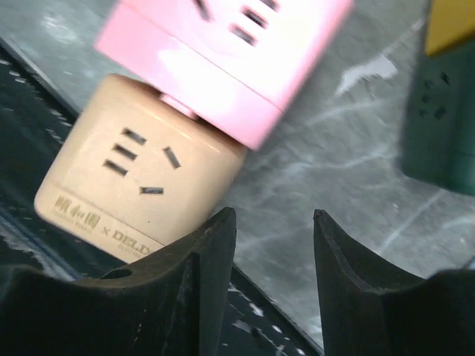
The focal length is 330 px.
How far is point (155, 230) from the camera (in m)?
0.114
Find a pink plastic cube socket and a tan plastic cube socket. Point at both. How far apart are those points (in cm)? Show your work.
Pink plastic cube socket: at (225, 50), depth ≈ 9.9 cm
Tan plastic cube socket: at (145, 167), depth ≈ 11.0 cm
Offset across the image ≈ 4.6 cm
Depth offset = 11.0 − 9.9 = 1.1 cm
Total distance = √(offset across the image² + depth offset²) = √(4.6² + 1.1²) = 4.7 cm
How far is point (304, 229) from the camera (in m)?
0.183
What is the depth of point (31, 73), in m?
0.158
